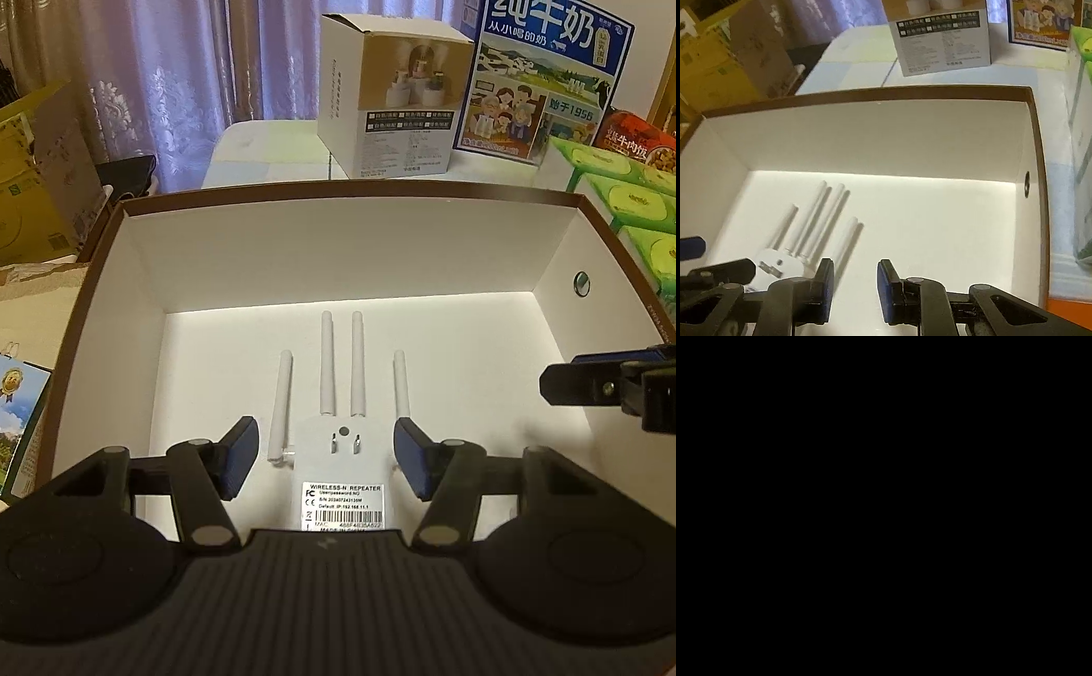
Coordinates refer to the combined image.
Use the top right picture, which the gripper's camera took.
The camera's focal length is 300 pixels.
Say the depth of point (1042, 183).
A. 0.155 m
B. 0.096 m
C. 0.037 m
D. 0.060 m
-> A
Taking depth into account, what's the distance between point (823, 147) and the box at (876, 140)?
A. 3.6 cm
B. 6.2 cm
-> B
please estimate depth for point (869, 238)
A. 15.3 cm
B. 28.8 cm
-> B
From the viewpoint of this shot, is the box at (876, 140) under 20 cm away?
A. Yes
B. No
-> B
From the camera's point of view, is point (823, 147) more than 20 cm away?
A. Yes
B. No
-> A
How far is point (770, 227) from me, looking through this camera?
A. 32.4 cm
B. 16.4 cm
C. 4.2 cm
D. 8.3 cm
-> A
